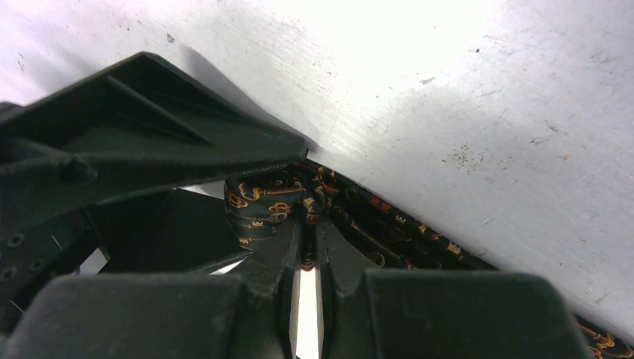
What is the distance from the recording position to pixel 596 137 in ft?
0.285

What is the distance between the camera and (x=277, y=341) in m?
0.064

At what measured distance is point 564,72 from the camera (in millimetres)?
83

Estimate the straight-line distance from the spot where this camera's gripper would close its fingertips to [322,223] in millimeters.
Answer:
26

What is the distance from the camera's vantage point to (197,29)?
0.139 m

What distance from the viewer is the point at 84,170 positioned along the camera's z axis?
0.097 metres

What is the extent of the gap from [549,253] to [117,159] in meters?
0.148

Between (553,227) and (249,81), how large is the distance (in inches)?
5.00

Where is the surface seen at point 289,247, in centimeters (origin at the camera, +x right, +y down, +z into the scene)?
(-0.7, 2.1, 9.8)

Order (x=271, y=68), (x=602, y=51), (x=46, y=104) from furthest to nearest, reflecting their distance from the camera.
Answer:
(x=271, y=68)
(x=46, y=104)
(x=602, y=51)

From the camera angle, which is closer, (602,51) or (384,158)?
(602,51)

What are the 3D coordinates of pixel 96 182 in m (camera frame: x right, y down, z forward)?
(-0.068, 0.001, 0.101)

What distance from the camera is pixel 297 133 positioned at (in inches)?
5.61

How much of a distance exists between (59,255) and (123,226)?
3.0 centimetres

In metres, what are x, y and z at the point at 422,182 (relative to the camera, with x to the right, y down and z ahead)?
(0.041, 0.001, 0.123)

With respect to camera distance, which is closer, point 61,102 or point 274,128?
point 61,102

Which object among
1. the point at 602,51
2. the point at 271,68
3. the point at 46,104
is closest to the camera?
the point at 602,51

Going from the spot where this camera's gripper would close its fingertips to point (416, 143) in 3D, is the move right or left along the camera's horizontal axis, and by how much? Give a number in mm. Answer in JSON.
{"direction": "right", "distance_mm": 39}

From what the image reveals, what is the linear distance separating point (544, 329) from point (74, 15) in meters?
0.242

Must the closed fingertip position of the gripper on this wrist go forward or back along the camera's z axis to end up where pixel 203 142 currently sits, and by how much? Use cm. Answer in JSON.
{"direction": "back", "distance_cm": 2.5}

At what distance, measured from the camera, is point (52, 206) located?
0.314ft

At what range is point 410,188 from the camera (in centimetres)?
12.8

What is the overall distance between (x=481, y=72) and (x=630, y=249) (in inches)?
2.79

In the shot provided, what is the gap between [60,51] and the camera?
0.692ft

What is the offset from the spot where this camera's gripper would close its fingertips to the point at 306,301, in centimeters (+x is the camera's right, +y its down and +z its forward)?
(-0.2, 6.5, 7.3)

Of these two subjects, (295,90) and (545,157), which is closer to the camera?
(545,157)

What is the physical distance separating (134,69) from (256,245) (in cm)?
9.0
